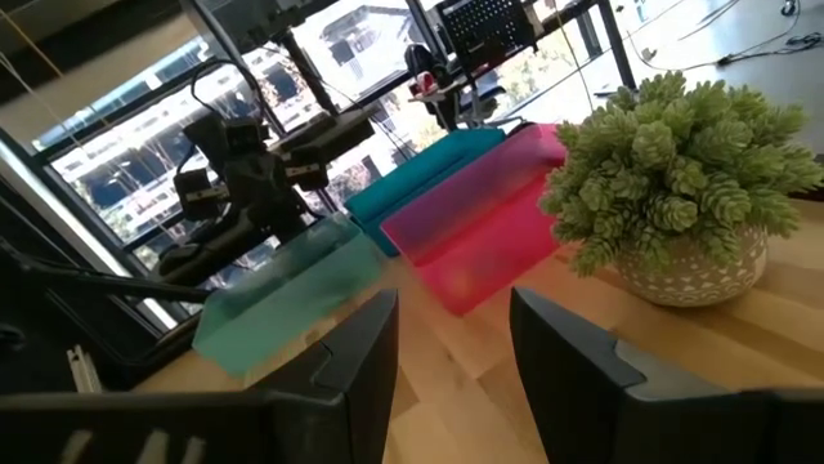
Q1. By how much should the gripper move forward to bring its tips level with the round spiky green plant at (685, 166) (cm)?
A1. 12.4cm

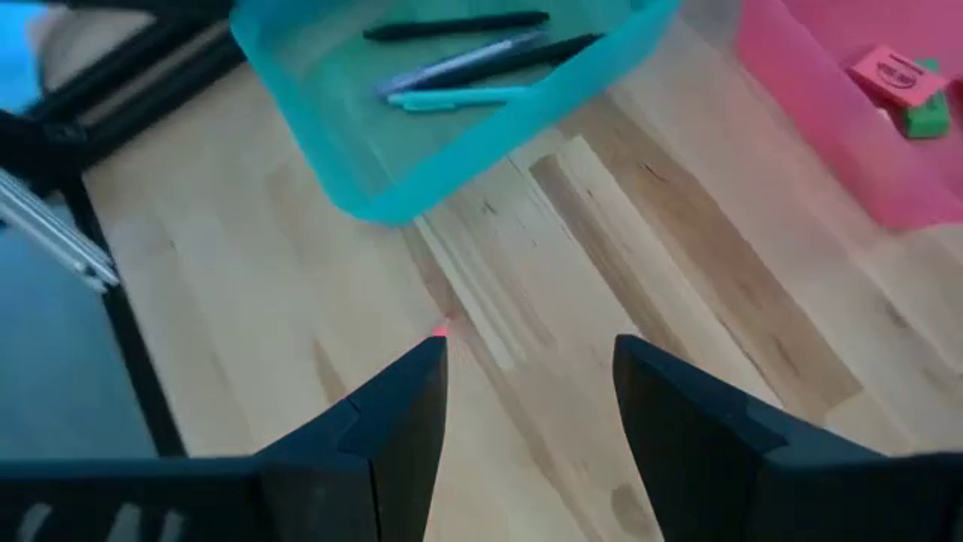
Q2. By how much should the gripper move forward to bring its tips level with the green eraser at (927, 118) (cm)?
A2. 21.4cm

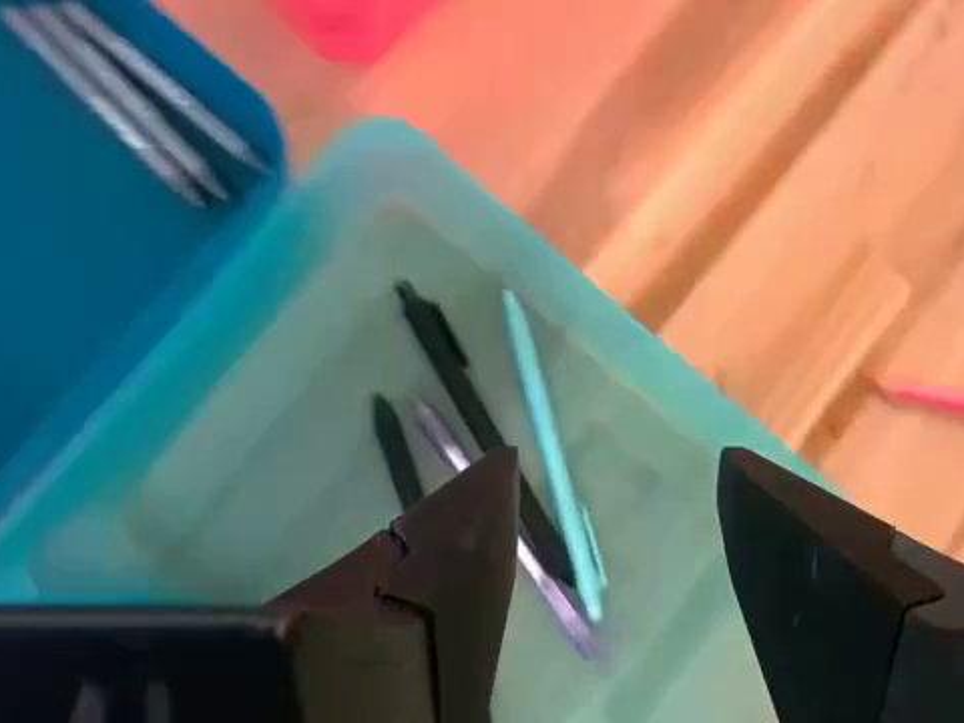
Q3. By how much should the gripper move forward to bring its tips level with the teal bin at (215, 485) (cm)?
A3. 12.3cm

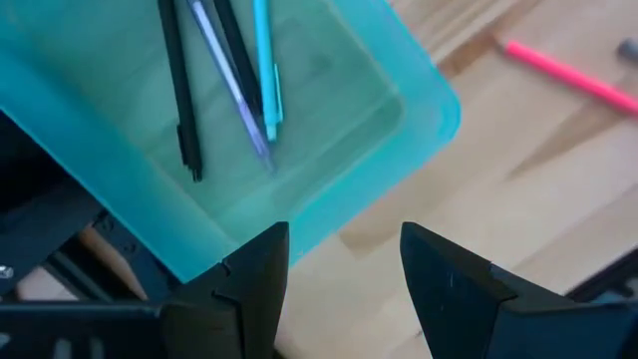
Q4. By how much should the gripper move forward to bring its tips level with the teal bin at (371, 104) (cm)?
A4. 14.5cm

